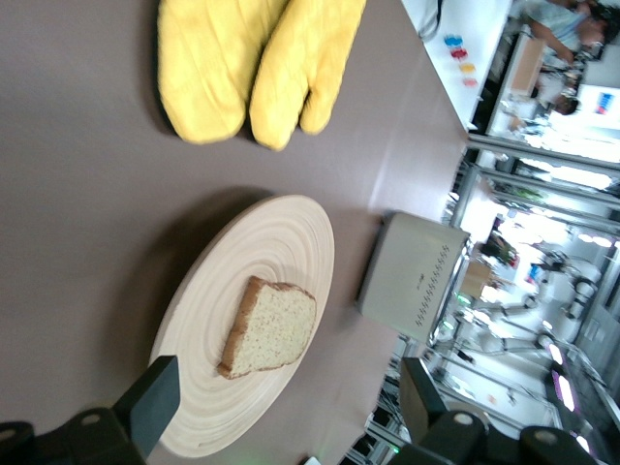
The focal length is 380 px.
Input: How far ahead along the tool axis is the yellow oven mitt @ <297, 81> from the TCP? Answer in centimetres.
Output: Still 19.3 cm.
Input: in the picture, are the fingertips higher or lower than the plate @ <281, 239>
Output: The fingertips are lower in the picture.
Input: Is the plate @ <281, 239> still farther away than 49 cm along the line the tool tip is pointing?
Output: No.
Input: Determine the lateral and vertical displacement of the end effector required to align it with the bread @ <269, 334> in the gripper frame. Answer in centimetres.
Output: You'd move 4.3 cm to the left and 8.3 cm down.
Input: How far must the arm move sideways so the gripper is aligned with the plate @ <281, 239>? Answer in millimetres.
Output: 27 mm to the left or so.
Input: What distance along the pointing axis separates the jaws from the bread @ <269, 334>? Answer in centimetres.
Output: It's 28.8 cm.
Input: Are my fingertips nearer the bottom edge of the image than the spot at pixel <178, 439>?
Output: No.
